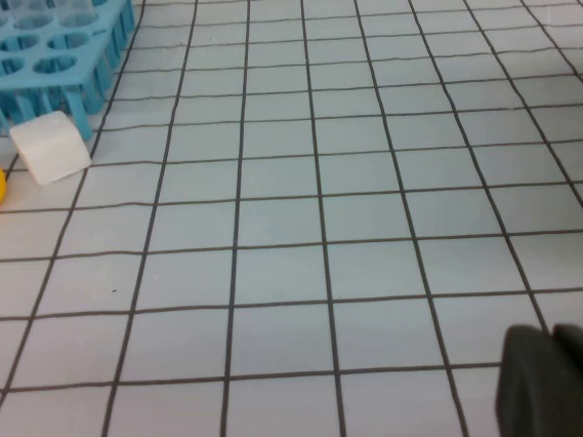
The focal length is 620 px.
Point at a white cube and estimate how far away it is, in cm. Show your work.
Position in the image: (49, 144)
Edge pixels: (36, 118), (65, 175)
Size in the image = sqrt((65 - 36)^2 + (175 - 118)^2) = 64 px
Physical size: about 3.6 cm
Depth = focal length * physical size / size in the image = 620 * 3.6 / 64 = 34.9 cm
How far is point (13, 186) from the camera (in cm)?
35.9
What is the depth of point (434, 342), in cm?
28.1
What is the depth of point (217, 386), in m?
0.267
